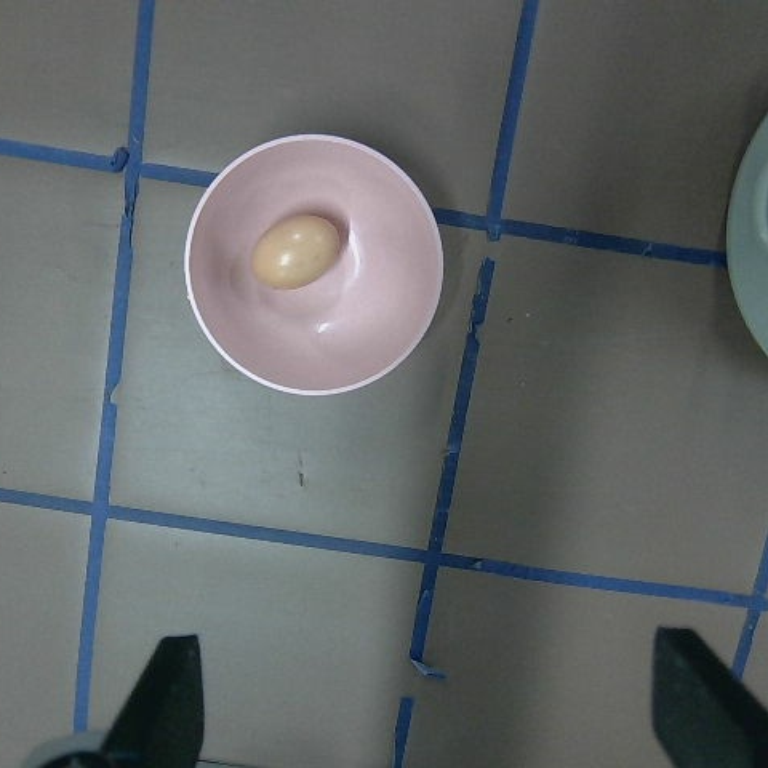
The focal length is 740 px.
Measured across, the pink bowl near [325, 336] comes to 15.0 cm.
The pink bowl near [325, 336] lies at roughly 49.3 cm from the camera.
